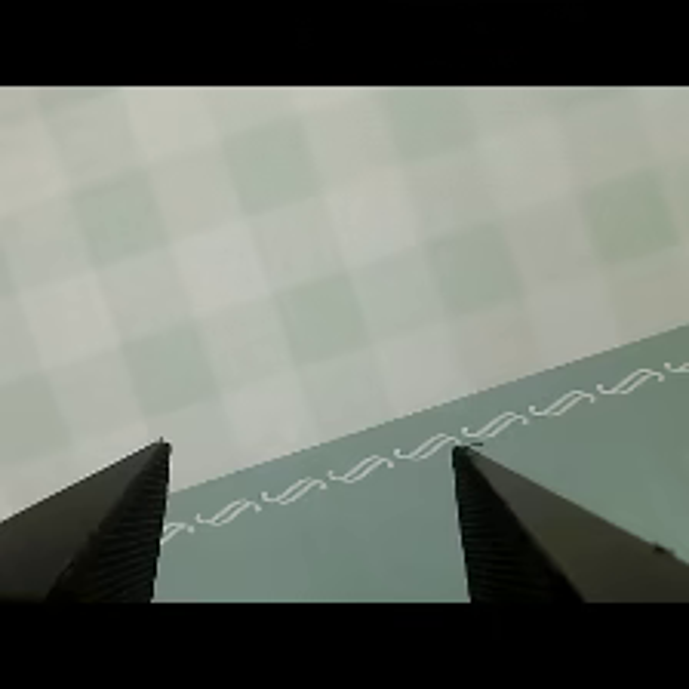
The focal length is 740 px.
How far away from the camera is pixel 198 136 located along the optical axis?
0.356 metres

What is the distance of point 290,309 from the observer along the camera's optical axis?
0.361 m

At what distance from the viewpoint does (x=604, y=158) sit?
1.168ft

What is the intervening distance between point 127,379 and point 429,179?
17.6 centimetres

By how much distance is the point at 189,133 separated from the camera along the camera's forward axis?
35.6 cm

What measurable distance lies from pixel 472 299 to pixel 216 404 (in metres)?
0.135

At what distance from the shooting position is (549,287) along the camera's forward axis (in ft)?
1.182

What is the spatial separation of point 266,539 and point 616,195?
24.1 centimetres

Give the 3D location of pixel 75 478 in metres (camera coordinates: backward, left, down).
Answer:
(-0.367, 0.122, 0.061)

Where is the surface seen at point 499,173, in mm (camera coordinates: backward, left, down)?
(-357, -86, -88)

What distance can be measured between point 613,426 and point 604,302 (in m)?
0.061

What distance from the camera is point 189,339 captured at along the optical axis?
36.2 cm

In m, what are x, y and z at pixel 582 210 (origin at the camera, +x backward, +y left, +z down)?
(-0.358, -0.127, -0.071)

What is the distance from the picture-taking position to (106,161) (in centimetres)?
35.7

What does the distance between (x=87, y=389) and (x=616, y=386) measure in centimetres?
26.0

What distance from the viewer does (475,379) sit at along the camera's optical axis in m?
0.363

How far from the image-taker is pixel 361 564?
0.368 m

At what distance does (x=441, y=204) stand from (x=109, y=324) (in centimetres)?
17.2
